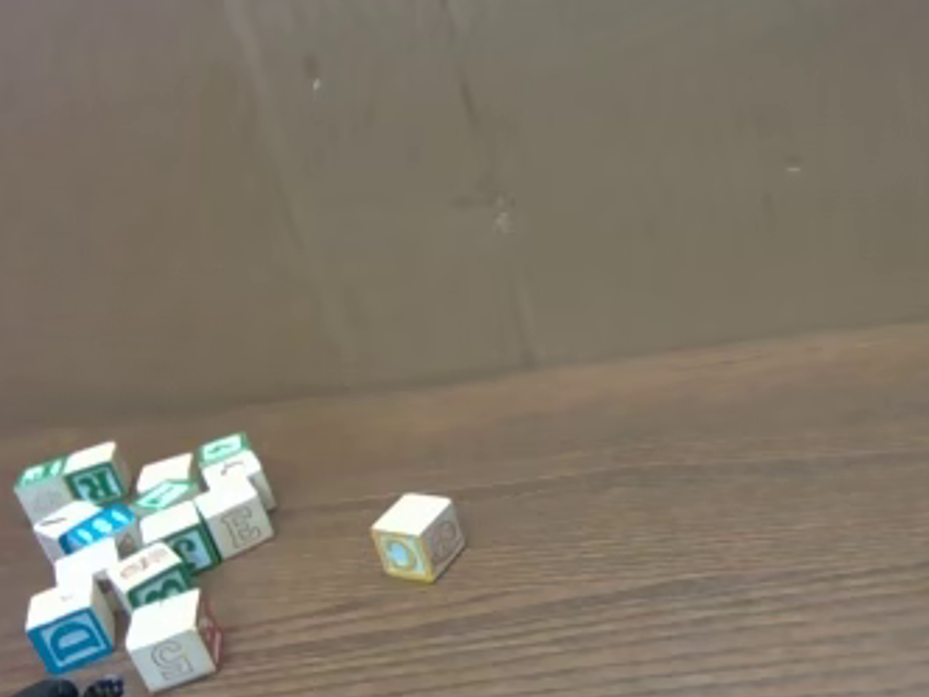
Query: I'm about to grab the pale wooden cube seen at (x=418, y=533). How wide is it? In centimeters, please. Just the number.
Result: 4.4
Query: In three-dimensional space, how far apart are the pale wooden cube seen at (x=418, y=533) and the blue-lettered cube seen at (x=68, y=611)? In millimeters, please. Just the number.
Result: 171
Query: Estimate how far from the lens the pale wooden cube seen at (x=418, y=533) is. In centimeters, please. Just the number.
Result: 43.2
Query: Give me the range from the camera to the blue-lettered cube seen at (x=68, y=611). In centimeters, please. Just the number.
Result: 43.0
